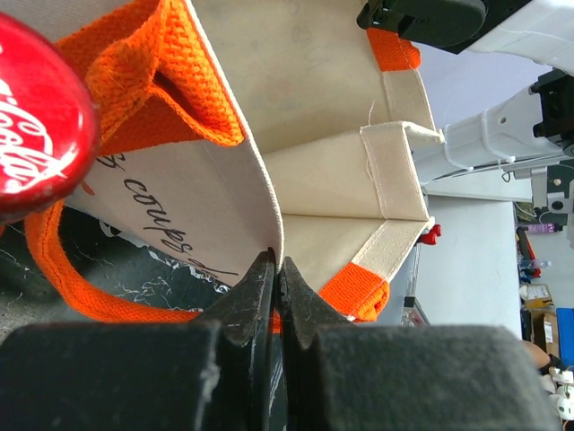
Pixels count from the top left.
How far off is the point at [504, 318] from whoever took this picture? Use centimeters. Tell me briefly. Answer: Looking through the camera, the point at [504, 318] is about 211.8 cm away.
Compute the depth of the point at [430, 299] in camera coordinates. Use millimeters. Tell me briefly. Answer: Along the camera's viewing axis, the point at [430, 299] is 2333 mm out.
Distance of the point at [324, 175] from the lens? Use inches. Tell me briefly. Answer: The depth of the point at [324, 175] is 10.3 in.
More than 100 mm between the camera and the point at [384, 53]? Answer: Yes.
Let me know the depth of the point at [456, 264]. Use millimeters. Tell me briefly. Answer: The estimated depth of the point at [456, 264] from the camera is 2426 mm.
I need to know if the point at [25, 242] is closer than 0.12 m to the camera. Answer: No.
